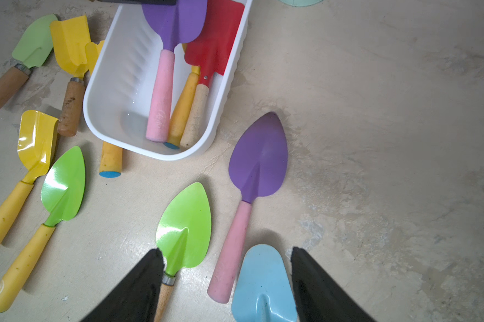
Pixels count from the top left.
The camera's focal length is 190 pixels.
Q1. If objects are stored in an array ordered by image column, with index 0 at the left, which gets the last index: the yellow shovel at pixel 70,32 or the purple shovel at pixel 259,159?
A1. the purple shovel

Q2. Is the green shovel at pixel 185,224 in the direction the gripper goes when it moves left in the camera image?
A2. yes

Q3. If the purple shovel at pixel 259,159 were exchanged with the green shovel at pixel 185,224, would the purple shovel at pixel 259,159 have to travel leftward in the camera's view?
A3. yes

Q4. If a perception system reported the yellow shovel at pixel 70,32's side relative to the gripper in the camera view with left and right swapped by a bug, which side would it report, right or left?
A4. right

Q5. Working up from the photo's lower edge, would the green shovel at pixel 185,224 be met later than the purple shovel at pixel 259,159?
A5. no

